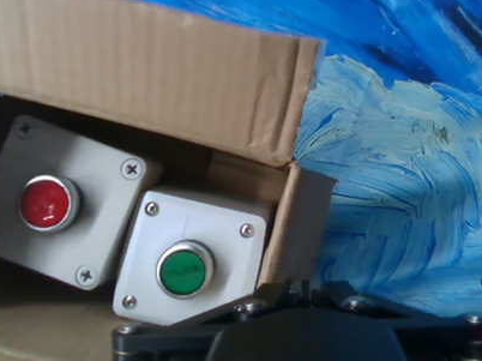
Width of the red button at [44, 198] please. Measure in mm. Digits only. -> 25
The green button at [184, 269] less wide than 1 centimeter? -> no
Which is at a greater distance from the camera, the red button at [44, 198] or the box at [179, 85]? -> red button
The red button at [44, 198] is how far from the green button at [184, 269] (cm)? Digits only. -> 7.8
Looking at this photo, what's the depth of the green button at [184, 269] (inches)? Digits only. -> 11.2
